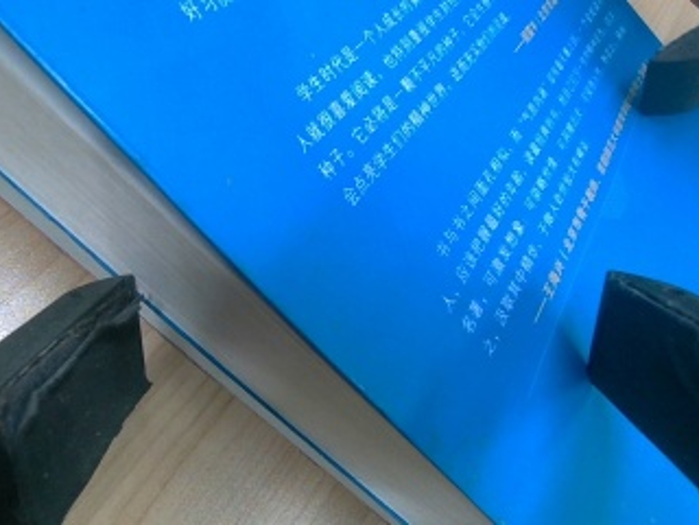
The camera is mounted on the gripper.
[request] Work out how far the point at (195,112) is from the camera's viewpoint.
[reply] Roughly 6.7 cm.
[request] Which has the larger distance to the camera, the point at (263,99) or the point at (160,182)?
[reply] The point at (263,99).
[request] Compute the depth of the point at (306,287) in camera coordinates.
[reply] Roughly 6.9 cm.
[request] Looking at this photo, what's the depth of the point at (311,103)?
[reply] Roughly 9.1 cm.
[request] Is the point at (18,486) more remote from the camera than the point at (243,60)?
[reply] No.
